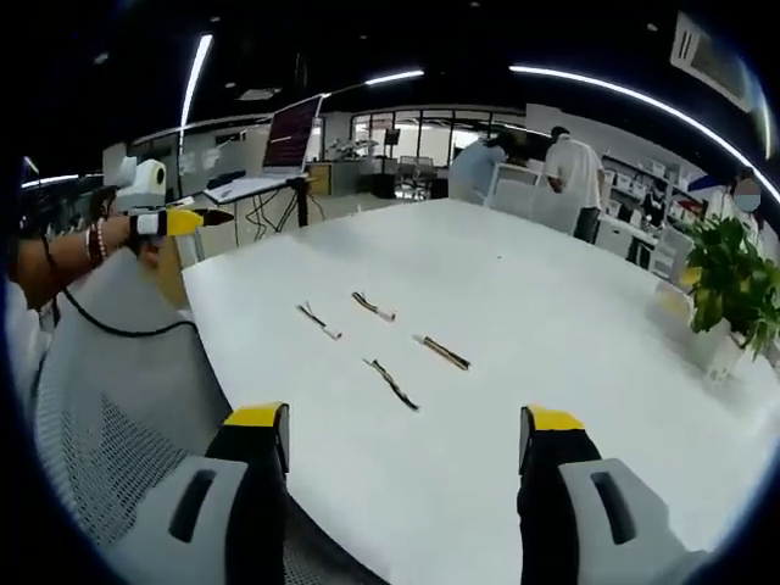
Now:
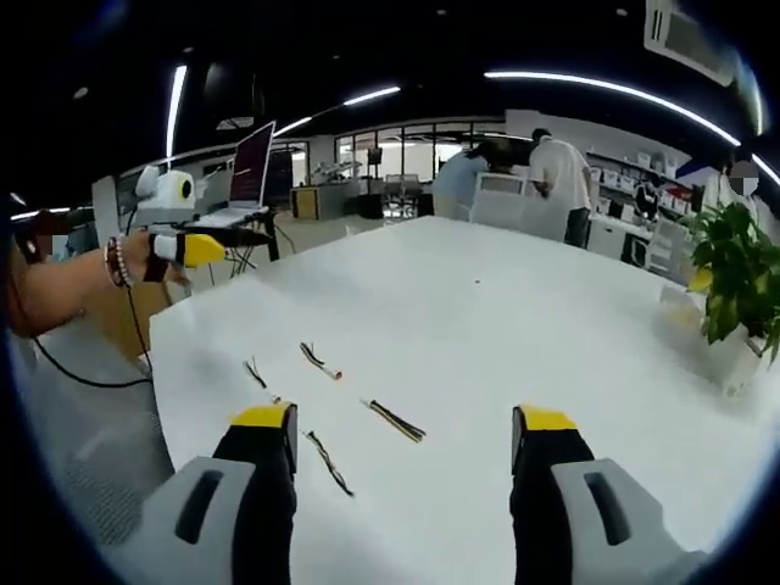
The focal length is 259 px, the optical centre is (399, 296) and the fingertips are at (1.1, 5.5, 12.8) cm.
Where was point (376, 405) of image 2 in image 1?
[429, 340]
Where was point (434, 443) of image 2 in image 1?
[478, 372]
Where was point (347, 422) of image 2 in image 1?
[405, 352]
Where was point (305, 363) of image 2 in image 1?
[358, 307]
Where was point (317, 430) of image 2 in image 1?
[380, 359]
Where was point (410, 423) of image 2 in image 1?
[457, 355]
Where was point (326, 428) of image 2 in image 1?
[387, 356]
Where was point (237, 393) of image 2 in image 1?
[294, 331]
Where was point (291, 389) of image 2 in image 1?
[349, 327]
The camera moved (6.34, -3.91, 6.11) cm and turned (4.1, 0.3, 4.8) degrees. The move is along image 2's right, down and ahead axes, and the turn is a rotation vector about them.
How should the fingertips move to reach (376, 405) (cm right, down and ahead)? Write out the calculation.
In image 1: (429, 340)
Lens distortion: small
With the camera's turn undone = (429, 340) rotated by (-4.1, -0.3, -4.8) degrees = (432, 357)
Disparity in x = 432 − 376 = 56 px
Pixels from centre = 432 − 399 = 33 px
Depth = (focal length × move right − pixels from centre × move ahead) ÷ disparity = (259 × 6.34 − 33 × 6.11) ÷ 56 = (1642.06 − 201.63) ÷ 56 = 1440.43 ÷ 56 = 25.7 cm
Right of the camera ≈ -2.4 cm
Down from the camera ≈ 11.5 cm
Offset = (right, down, depth) − fingertips = (-2.4, 11.5, 25.7) − (1.1, 5.5, 12.8) = (-3.5, 6.0, 12.9) cm
If I closed now, would that point be between the fingertips? no
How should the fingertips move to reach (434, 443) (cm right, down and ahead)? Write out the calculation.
In image 1: (478, 372)
Lens distortion: too large to triangulate
Estimated depth ≈ 21.4 cm
Right of the camera ≈ 3.3 cm
Down from the camera ≈ 13.8 cm
Offset = (right, down, depth) − fingertips = (3.3, 13.8, 21.4) − (1.1, 5.5, 12.8) = (2.2, 8.3, 8.6) cm
If I closed now, would that point be between the fingertips? no
